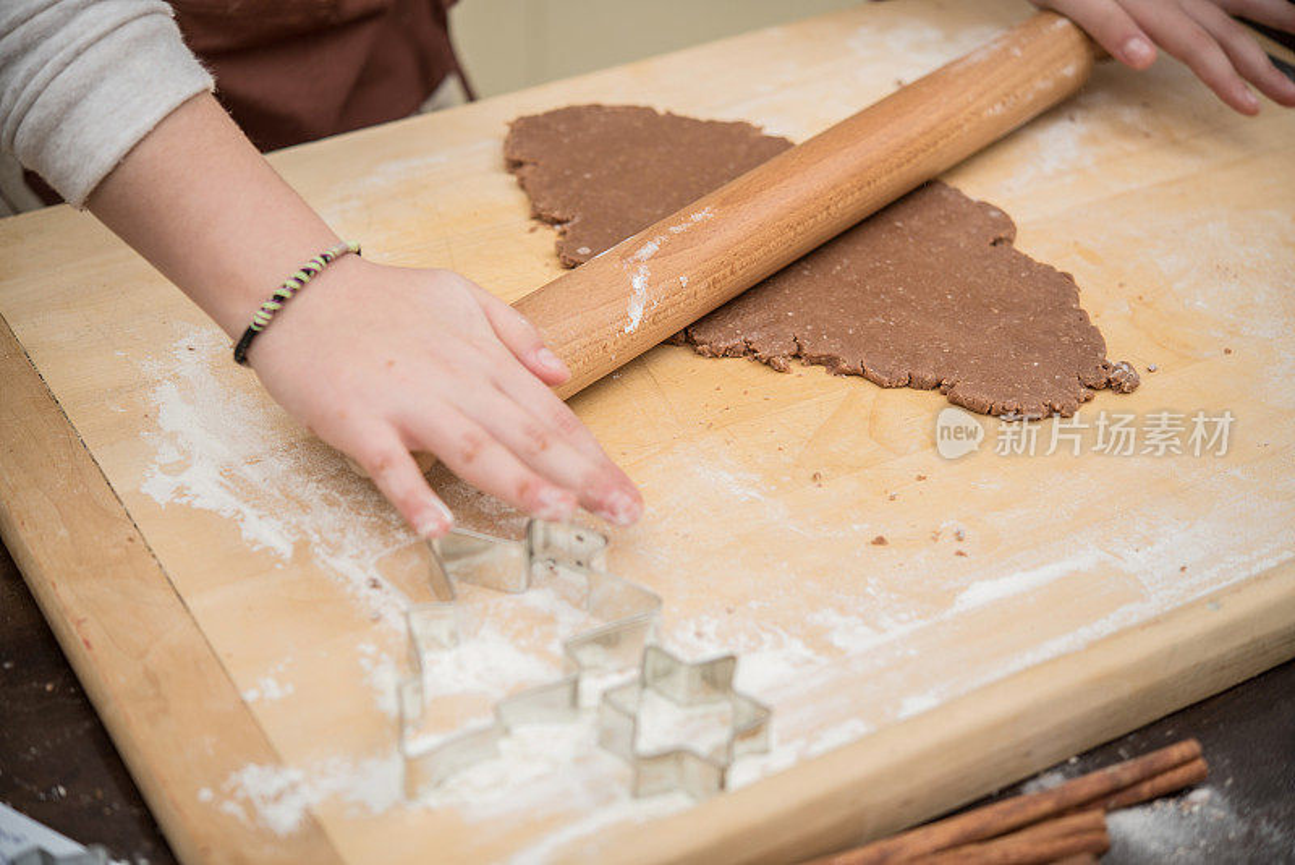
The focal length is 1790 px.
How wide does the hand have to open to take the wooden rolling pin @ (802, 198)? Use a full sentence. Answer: The real-world width of the wooden rolling pin @ (802, 198) is close to 3.7 cm.
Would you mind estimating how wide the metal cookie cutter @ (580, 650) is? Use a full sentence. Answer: Side to side, the width of the metal cookie cutter @ (580, 650) is about 6.9 cm.
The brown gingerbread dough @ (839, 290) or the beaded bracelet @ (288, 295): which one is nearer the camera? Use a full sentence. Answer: Weighing the brown gingerbread dough @ (839, 290) against the beaded bracelet @ (288, 295) for camera distance, the nearer is the beaded bracelet.
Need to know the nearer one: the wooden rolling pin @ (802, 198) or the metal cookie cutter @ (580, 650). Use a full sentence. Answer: Between the wooden rolling pin @ (802, 198) and the metal cookie cutter @ (580, 650), the one more in the foreground is the metal cookie cutter.
